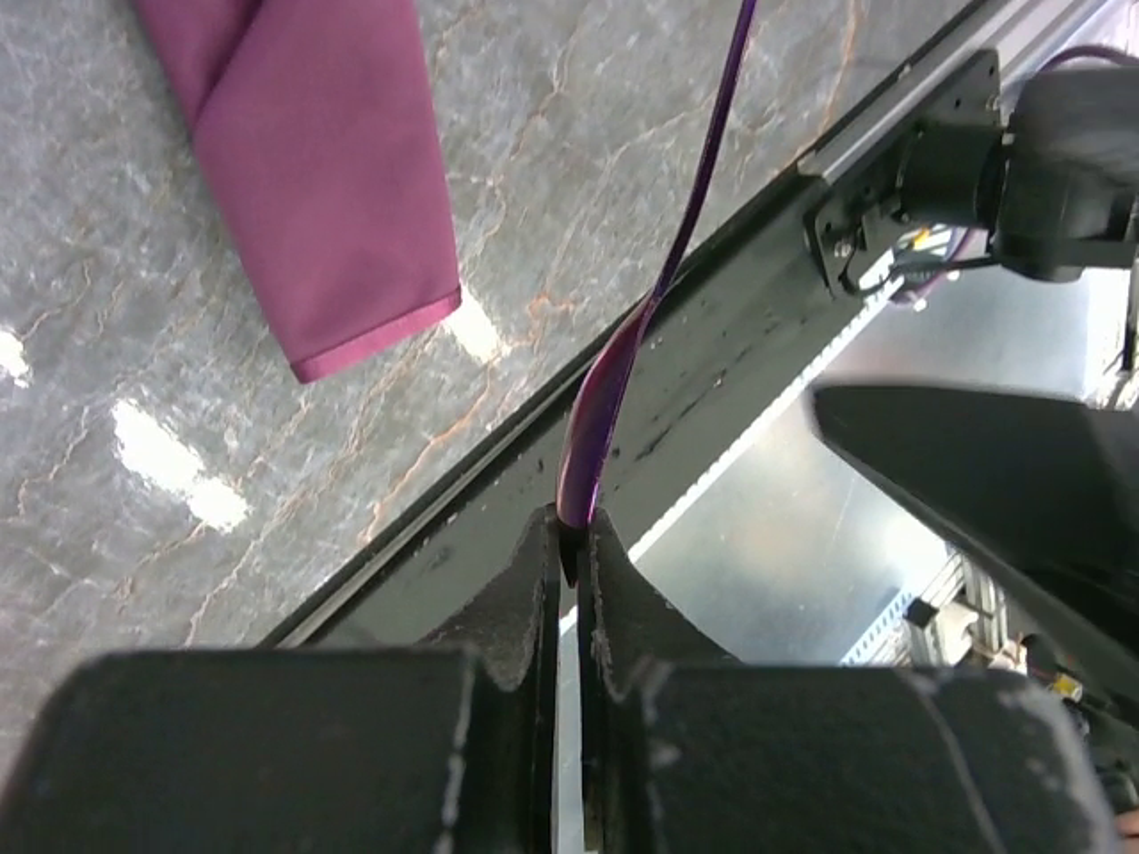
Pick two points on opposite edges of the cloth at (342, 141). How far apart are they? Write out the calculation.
Real size ≈ 8.6 cm
Endpoints: (213, 194), (431, 106)
Apparent size = √((431 − 213)² + (194 − 106)²) = 235 px
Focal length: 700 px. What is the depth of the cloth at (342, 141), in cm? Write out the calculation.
Distance = focal length × real size / apparent size = 700 × 8.6 / 235 = 25.6 cm
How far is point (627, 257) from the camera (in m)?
0.37
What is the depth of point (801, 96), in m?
0.40
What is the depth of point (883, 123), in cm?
44.0
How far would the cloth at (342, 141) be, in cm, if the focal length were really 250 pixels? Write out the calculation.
Distance = focal length × real size / apparent size = 250 × 8.6 / 235 = 9.1 cm
